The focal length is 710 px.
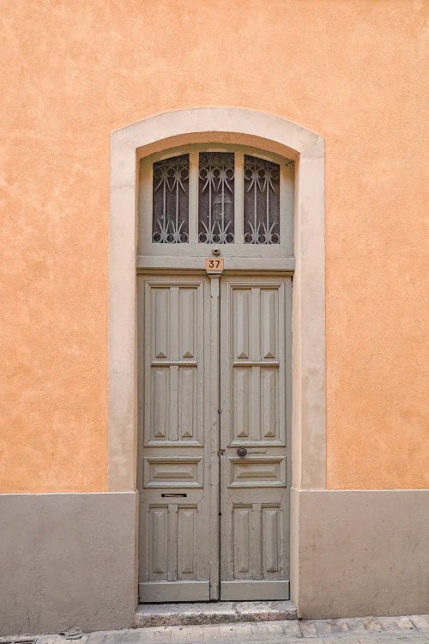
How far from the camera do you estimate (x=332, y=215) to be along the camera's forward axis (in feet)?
18.4

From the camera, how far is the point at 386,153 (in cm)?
566

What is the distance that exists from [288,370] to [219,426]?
72 cm

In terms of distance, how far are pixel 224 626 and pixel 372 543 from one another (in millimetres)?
1294

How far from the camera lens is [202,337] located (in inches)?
227

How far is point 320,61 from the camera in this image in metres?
5.64

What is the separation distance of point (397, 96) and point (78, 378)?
335 centimetres

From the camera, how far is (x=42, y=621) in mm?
5297

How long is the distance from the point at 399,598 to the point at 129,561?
6.86ft

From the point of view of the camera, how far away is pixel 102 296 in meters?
5.48

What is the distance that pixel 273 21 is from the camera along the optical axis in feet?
18.5

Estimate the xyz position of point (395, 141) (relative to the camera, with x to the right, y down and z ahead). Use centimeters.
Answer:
(144, -144, 567)

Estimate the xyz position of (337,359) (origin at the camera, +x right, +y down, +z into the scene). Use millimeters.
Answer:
(963, 292, 5578)

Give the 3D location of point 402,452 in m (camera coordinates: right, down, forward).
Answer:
(1.47, 1.02, 5.57)

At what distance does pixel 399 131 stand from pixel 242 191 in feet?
4.37

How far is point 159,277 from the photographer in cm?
580

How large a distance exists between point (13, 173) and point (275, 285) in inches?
88.4

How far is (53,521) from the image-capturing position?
5.34m
